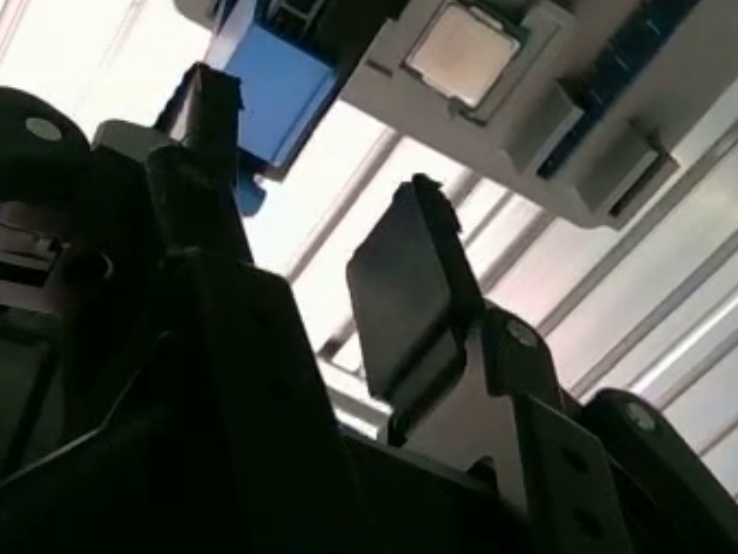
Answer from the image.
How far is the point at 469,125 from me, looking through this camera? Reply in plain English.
It's about 35.1cm away.
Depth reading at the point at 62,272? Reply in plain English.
It's about 10.4cm away.
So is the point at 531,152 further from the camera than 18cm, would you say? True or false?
true
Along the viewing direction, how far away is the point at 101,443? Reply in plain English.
Approximately 7.8cm.
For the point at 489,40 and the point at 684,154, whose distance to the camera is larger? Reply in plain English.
The point at 684,154 is deeper.
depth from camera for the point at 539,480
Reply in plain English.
It's 9.6cm away.
